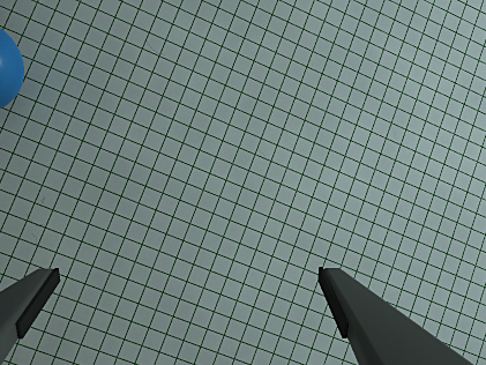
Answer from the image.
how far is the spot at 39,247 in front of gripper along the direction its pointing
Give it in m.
That'd be 0.099 meters.
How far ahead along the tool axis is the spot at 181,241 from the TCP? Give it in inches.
4.4 inches in the pointing direction.
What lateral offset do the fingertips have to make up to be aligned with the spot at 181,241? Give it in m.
Roughly 0.011 meters to the left.
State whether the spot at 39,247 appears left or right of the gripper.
Left, as far as I can tell.
